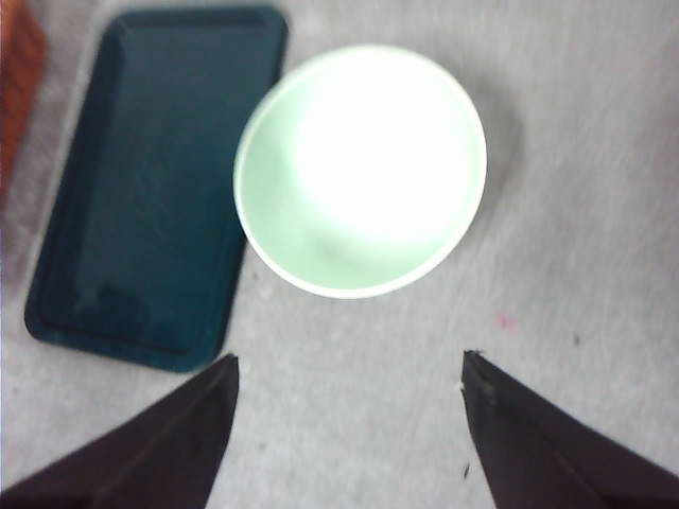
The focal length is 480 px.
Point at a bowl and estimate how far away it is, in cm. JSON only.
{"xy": [361, 171], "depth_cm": 31.2}
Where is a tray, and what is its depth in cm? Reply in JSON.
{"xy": [160, 191], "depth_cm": 34.3}
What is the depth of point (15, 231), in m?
0.377
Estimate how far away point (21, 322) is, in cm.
36.2
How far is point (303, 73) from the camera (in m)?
0.283
